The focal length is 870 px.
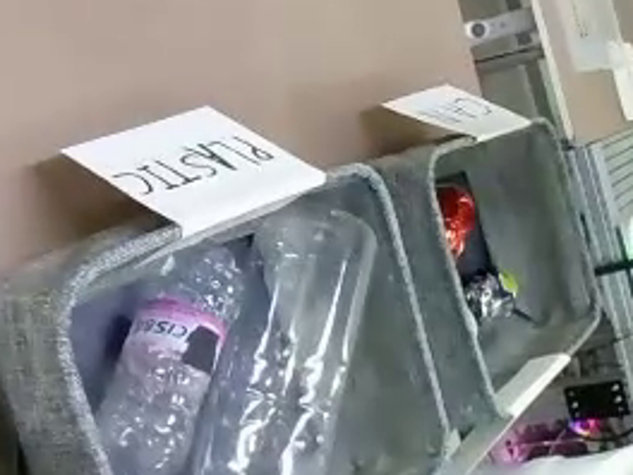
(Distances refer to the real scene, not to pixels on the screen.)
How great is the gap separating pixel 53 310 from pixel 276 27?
1.280 ft

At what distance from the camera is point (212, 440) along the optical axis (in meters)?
0.486

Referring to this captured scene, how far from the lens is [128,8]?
56.4cm

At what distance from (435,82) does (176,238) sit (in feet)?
1.727

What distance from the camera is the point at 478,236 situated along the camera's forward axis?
87.9 cm

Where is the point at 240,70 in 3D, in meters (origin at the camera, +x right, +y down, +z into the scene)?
(-0.058, -0.125, 0.644)

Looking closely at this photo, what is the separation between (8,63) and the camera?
47.8 centimetres

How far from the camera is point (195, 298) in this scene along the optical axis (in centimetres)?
48.6

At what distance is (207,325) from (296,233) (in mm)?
105

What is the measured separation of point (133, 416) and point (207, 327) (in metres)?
0.067

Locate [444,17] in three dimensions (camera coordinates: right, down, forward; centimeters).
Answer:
(13.5, -24.5, 93.8)

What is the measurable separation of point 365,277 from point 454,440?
0.463 ft

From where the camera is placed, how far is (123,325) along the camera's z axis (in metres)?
0.499

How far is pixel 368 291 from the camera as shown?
0.580 metres

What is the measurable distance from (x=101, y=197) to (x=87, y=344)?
3.60 inches

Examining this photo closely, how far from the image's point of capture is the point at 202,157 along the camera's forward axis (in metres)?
0.496

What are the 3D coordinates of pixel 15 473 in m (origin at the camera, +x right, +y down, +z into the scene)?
(-0.156, 0.114, 0.415)

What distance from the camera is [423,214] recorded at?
2.092 feet
